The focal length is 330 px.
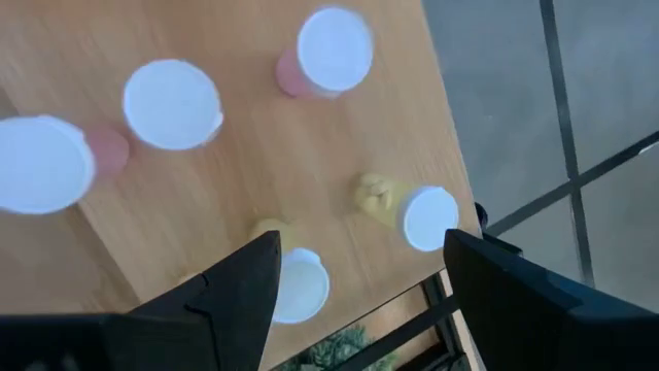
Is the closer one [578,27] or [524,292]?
[524,292]

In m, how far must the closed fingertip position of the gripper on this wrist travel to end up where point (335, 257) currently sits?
0.087

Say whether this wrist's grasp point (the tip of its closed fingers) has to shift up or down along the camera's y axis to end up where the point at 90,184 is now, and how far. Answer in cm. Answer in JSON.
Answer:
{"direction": "up", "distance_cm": 1.9}

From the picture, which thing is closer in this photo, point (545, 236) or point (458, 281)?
point (458, 281)

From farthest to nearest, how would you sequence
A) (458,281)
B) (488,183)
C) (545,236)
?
(545,236)
(488,183)
(458,281)

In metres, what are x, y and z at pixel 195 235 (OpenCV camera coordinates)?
(-0.070, 0.024, 0.165)

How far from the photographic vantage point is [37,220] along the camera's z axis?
0.861ft

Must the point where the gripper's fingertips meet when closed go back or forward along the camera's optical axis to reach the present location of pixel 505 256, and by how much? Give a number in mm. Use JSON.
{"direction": "back", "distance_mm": 25}

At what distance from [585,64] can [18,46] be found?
2.018 m

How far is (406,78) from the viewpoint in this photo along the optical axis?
0.187 meters

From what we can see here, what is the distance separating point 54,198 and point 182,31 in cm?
9.1

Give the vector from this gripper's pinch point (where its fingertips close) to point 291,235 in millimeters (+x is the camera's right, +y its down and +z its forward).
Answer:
(-35, 7, 73)

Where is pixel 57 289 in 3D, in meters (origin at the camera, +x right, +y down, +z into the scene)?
(-0.234, 0.085, 0.277)

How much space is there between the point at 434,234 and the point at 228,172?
3.99 inches

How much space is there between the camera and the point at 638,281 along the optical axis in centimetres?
208.8

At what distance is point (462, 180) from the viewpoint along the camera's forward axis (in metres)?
0.213

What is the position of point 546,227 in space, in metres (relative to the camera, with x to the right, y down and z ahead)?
(1.075, 0.202, 1.697)

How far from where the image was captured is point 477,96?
4.577 ft

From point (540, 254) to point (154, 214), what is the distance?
1965 mm

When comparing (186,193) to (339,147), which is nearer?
(186,193)

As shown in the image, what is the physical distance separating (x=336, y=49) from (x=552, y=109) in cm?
179.5

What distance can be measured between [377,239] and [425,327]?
5.5 cm

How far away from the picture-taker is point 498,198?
1547mm

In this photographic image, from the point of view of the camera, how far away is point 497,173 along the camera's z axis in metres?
1.515

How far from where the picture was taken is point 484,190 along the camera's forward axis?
150.8cm

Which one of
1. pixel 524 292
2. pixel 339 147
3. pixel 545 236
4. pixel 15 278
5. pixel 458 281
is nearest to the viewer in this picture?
pixel 524 292

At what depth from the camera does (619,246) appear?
1.945m
